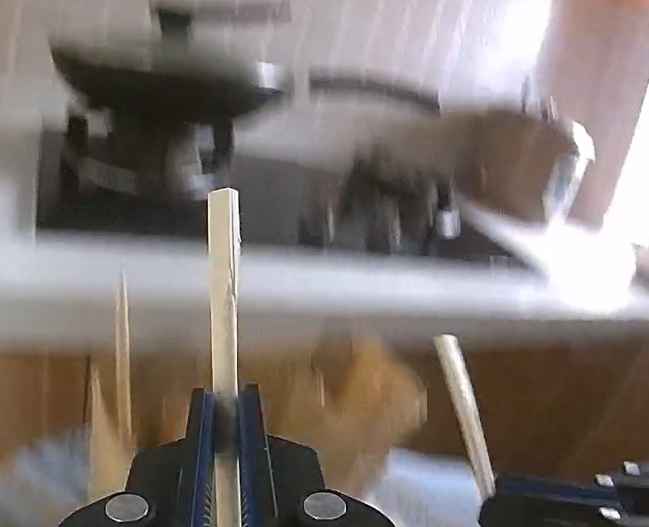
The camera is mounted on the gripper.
what is distance of the single pale chopstick at (225, 299) to the camera
A. 0.258 m B. 0.079 m C. 0.043 m D. 0.142 m
D. 0.142 m

Depth to pixel (344, 231), please.
A. 1.260 m B. 0.659 m
B. 0.659 m

how far away is pixel (351, 35) from the camera in this shot
A. 2.273 m B. 1.497 m C. 0.986 m D. 3.450 m
C. 0.986 m

